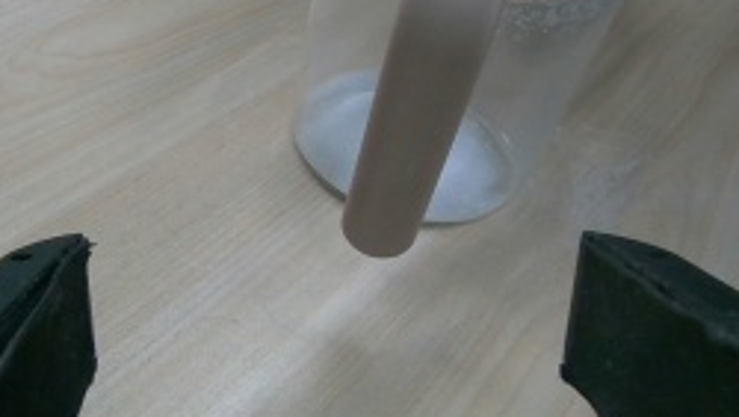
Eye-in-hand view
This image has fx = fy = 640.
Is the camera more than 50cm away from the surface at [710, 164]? No
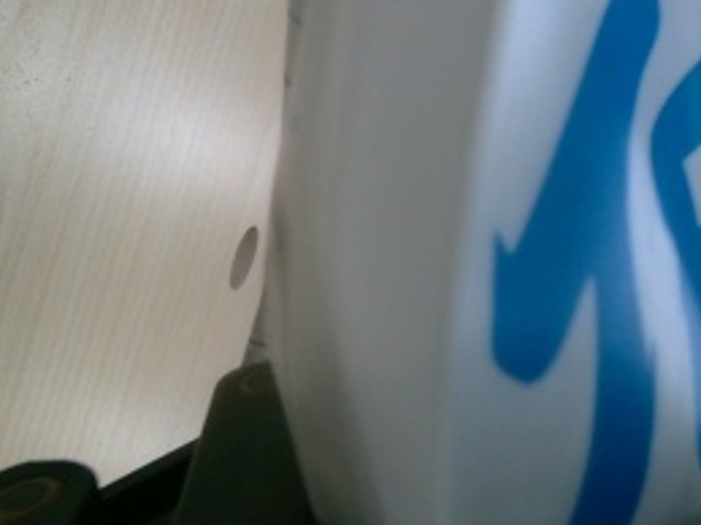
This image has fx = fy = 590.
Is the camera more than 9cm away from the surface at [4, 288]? Yes
